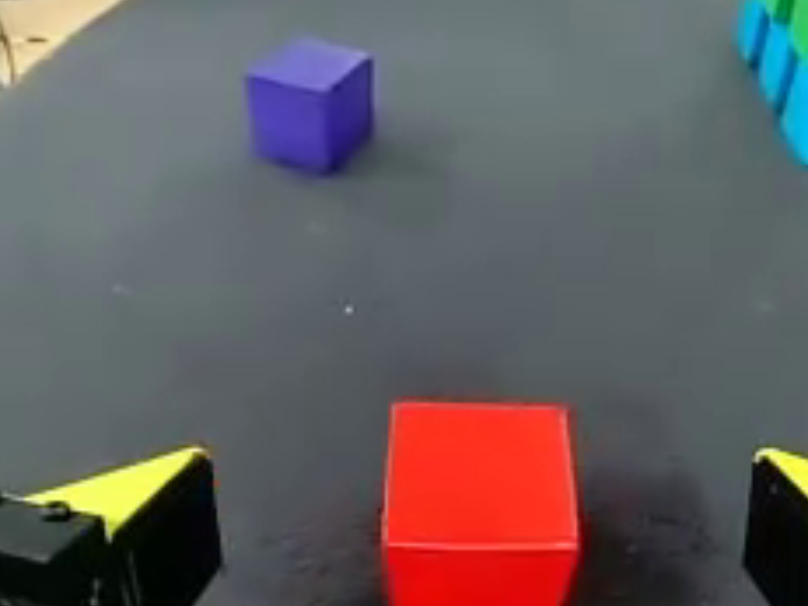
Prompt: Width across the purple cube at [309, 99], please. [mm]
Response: Around 40 mm

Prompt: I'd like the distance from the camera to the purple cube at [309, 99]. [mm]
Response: Around 215 mm

